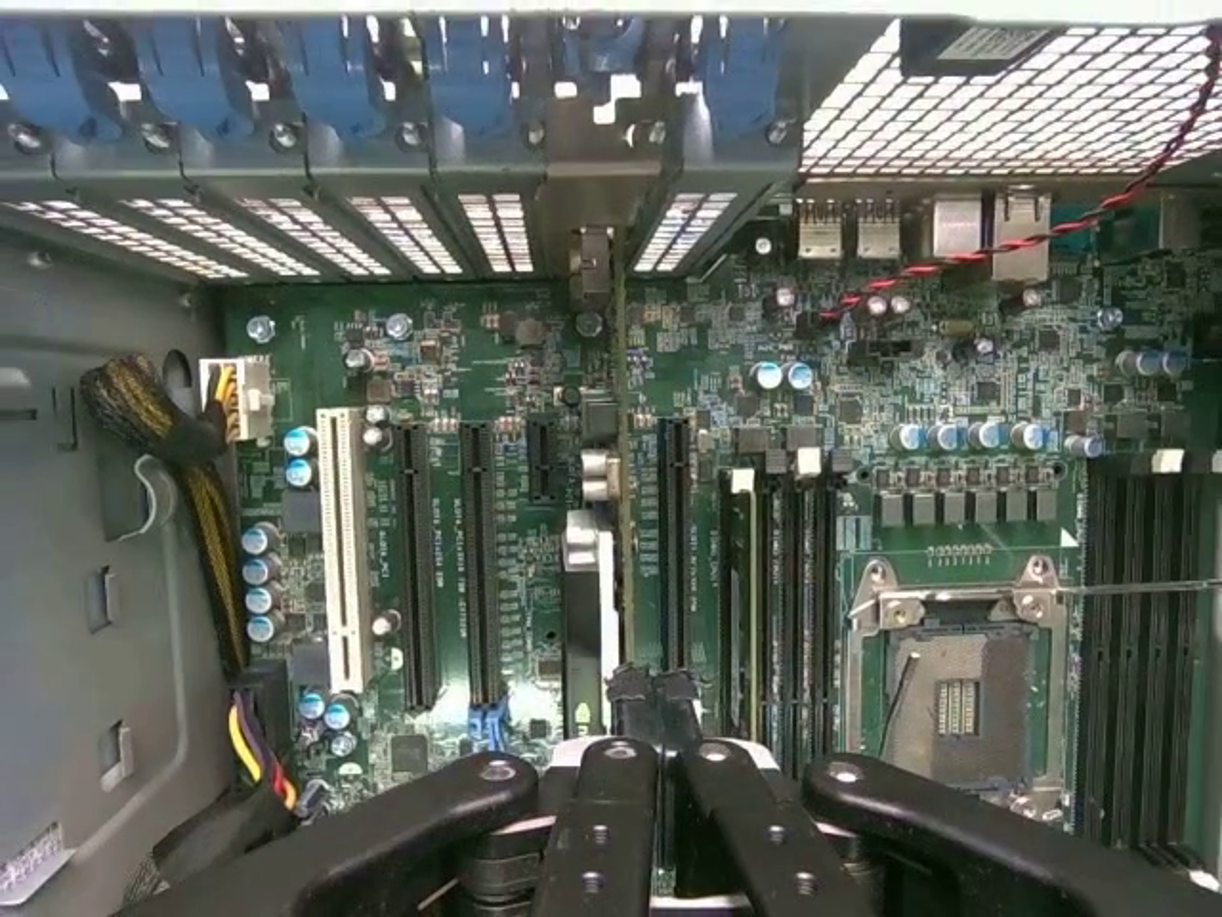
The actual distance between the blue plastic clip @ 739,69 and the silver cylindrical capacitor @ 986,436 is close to 0.17 m.
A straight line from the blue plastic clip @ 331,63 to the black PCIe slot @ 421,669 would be 0.18 m long.
